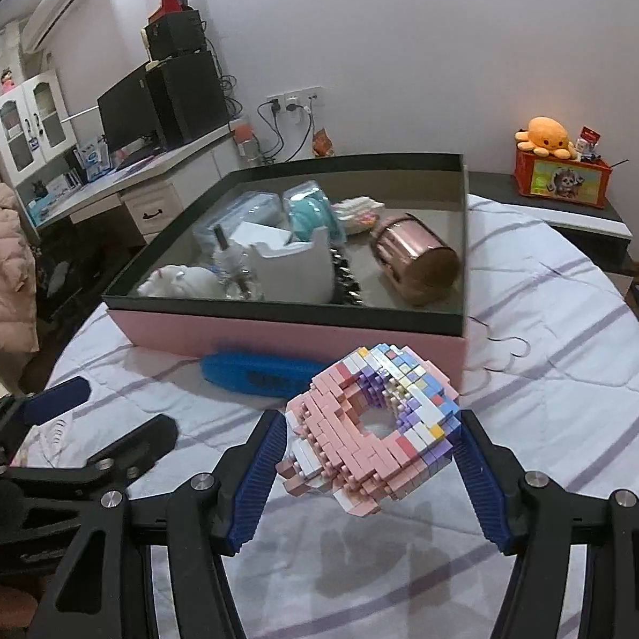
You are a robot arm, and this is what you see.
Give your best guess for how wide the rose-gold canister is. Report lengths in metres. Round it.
approximately 0.04 metres

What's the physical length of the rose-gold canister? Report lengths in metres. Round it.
approximately 0.07 metres

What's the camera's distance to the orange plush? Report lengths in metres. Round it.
approximately 0.80 metres

